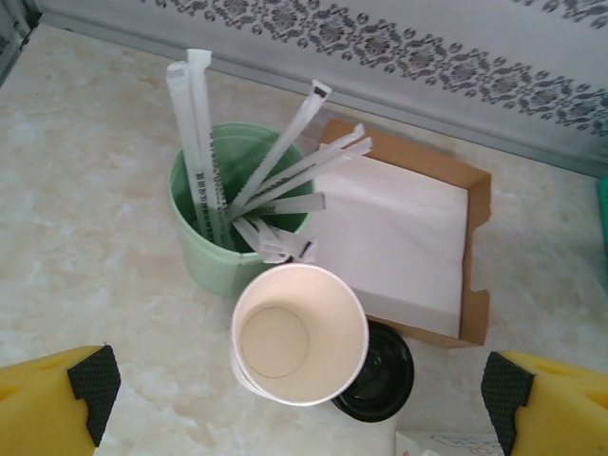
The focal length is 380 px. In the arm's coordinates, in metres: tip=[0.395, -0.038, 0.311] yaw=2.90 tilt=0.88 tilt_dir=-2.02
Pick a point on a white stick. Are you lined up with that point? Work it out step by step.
White stick: at (319, 92)
Spot straight below the gripper: (241, 378)
Error right in the picture ≈ 0.037 m
Error up in the picture ≈ 0.183 m
Picture right, in the arm's axes = (cos(yaw), sin(yaw)) = (cos(2.90), sin(2.90)) = (-0.971, 0.239)
Picture up, in the arm's axes = (-sin(yaw), cos(yaw)) = (-0.239, -0.971)
Move = error right * picture right + error up * picture up = 0.037 * (-0.971, 0.239) + 0.183 * (-0.239, -0.971) = (-0.080, -0.169) m
New position = tip + move = (0.395, -0.038) + (-0.080, -0.169) = (0.315, -0.207) m
Length of the move = sqrt((-0.080)^2 + (-0.169)^2) = 0.187 m
Lined up (within 0.02 m)? 0.187 >= 0.02, so no
